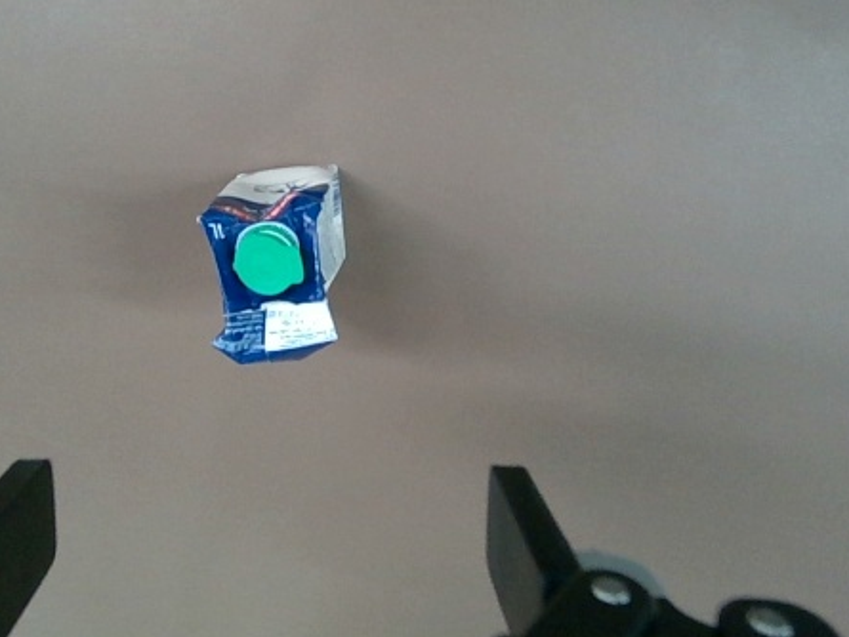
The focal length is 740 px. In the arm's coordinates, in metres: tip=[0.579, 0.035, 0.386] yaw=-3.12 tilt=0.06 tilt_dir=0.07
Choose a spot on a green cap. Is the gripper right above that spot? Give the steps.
Green cap: pixel (269, 267)
Going straight down, the gripper lands at: (324, 292)
Error right in the picture ≈ -0.026 m
Error up in the picture ≈ 0.013 m
Picture right, in the arm's axes = (cos(yaw), sin(yaw)) = (cos(-3.12), sin(-3.12)) = (-1.000, -0.022)
Picture up, in the arm's axes = (-sin(yaw), cos(yaw)) = (0.022, -1.000)
Move = error right · picture right + error up · picture up = -0.026 · (-1.000, -0.022) + 0.013 · (0.022, -1.000) = (0.026, -0.012) m
Target = tip + move = (0.579, 0.035) + (0.026, -0.012) = (0.605, 0.023) m
Distance to move = √(0.026² + (-0.012)²) = 0.029 m
Lined up (within 0.02 m)? 0.029 ≥ 0.02, so no
